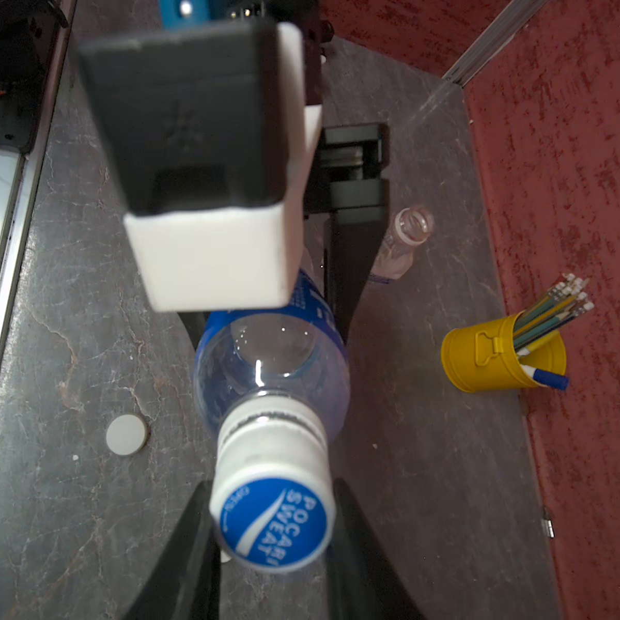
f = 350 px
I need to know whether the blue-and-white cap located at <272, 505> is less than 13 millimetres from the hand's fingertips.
no
